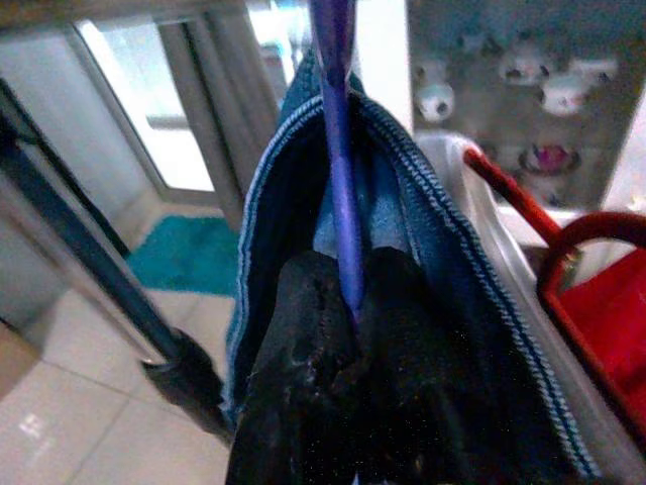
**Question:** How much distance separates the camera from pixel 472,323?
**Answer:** 8.0 cm

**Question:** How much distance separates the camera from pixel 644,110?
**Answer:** 43.5 cm

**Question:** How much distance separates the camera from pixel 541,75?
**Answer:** 55.9 cm

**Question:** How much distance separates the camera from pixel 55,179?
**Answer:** 14.0 cm

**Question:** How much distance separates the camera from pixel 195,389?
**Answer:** 21.5 cm

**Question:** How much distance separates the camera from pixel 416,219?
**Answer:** 9.0 cm

